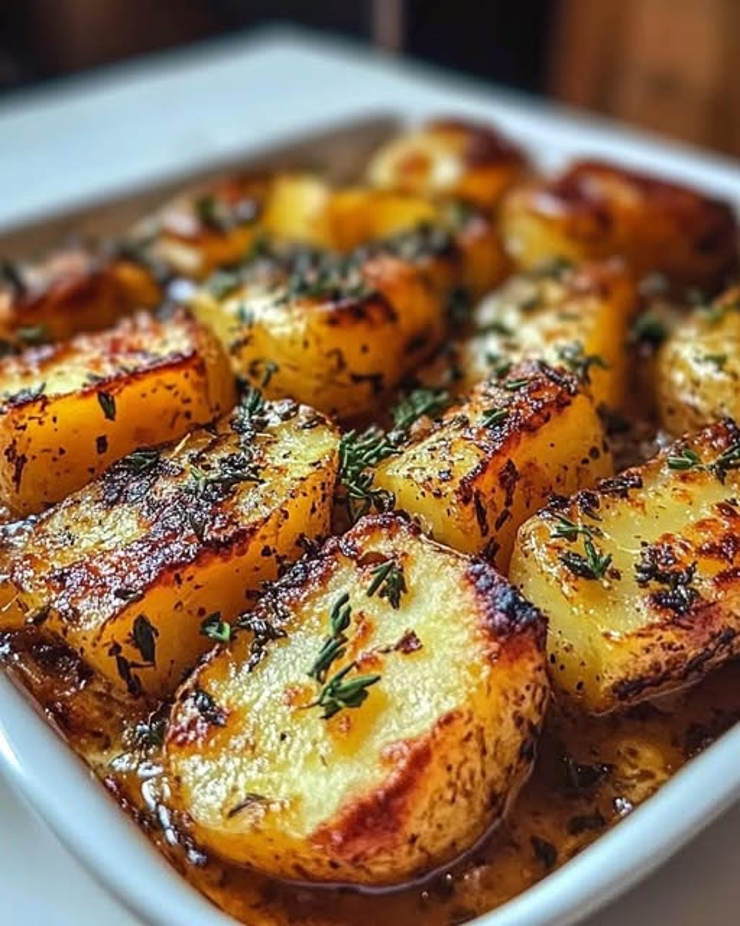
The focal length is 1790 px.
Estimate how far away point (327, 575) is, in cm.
26.1
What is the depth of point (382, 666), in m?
0.246
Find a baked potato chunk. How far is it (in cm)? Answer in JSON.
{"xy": [362, 715], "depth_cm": 24.2}
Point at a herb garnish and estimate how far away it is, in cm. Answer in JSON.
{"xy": [333, 638], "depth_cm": 25.0}
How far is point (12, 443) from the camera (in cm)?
28.9
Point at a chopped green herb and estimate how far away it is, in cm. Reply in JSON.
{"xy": [344, 692], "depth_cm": 24.3}
